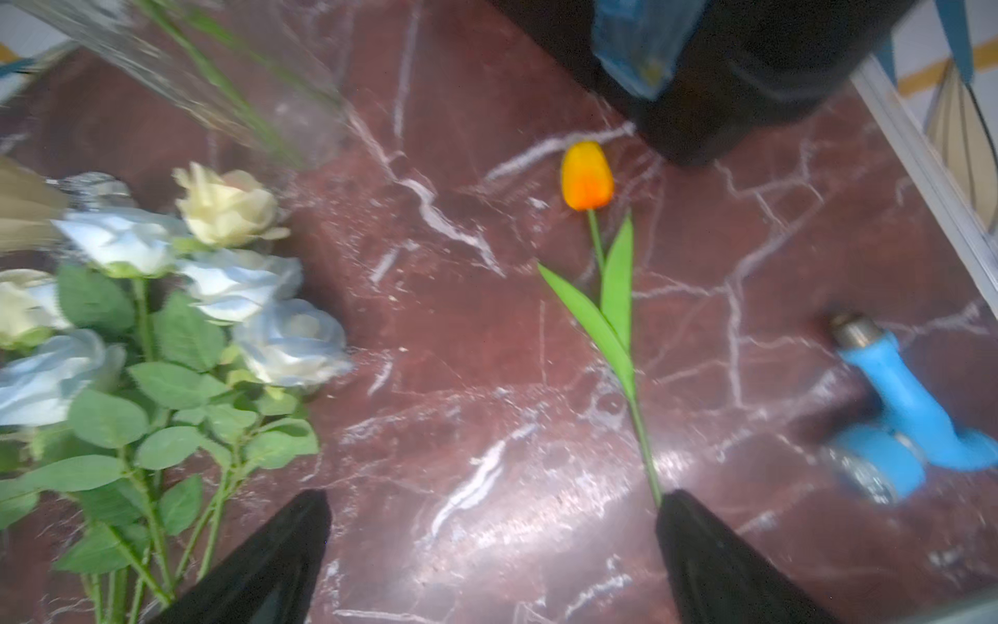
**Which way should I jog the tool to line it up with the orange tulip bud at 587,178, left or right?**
I'm going with right.

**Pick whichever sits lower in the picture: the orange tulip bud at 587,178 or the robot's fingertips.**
The robot's fingertips are lower in the picture.

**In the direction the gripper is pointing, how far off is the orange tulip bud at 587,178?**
Roughly 7.5 inches ahead of the tips.

